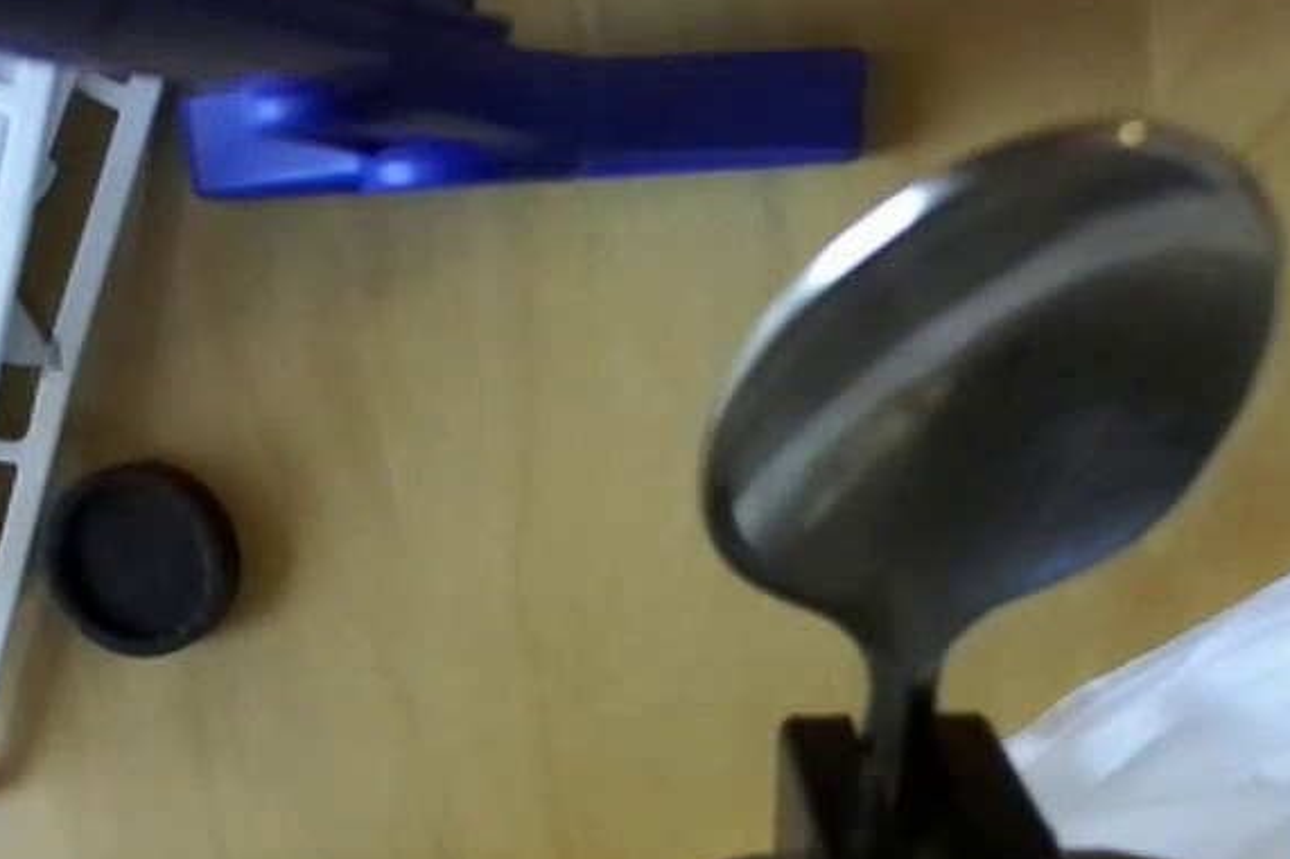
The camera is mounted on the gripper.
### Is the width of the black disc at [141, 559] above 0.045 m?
no

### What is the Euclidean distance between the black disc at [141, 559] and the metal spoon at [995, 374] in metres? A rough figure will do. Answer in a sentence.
The black disc at [141, 559] and the metal spoon at [995, 374] are 0.17 m apart.

